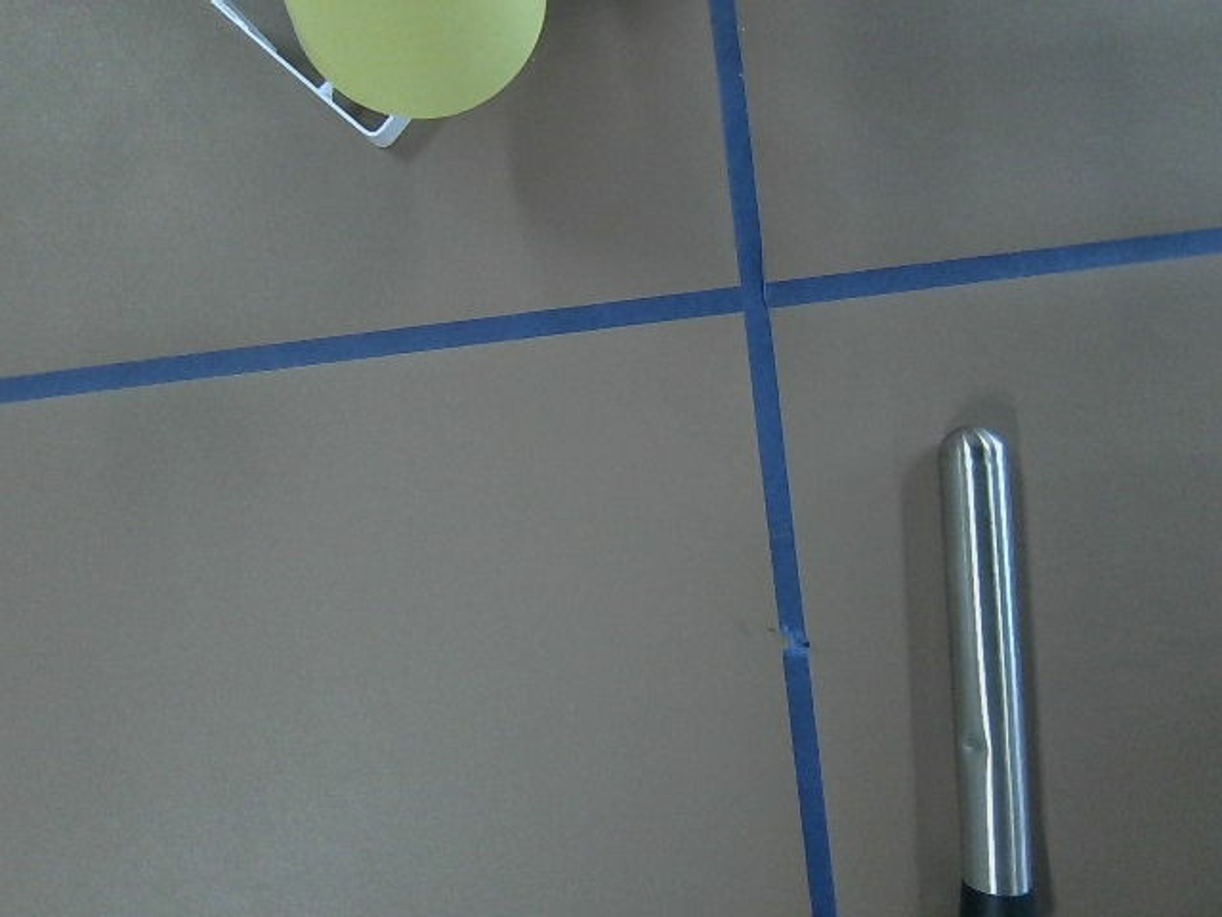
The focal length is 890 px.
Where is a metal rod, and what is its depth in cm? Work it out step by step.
Location: (978, 505)
Opposite edges: (953, 669), (1020, 665)
Span in pixels = √((1020 − 953)² + (669 − 665)²) = 67 px
True span ≈ 2.4 cm
Depth = focal length × true span / span in pixels = 890 × 2.4 / 67 = 31.9 cm
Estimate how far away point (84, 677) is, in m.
0.354
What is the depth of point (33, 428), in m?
0.350
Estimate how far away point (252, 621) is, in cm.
35.2
